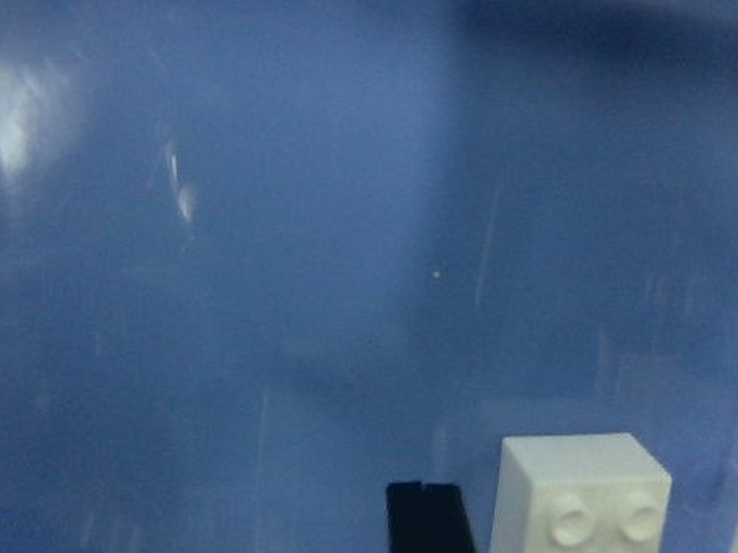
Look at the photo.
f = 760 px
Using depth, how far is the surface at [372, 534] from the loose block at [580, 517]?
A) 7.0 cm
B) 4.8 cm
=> B
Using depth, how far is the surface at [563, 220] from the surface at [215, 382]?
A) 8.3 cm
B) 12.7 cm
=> A
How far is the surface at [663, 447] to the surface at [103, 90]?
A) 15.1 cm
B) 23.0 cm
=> A
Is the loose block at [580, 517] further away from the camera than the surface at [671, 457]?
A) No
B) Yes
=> A
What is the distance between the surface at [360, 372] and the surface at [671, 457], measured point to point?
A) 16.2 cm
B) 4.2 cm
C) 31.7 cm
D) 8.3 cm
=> D
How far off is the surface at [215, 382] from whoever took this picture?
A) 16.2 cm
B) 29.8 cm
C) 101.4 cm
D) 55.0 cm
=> A
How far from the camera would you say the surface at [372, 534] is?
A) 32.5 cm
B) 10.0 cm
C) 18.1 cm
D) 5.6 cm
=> C
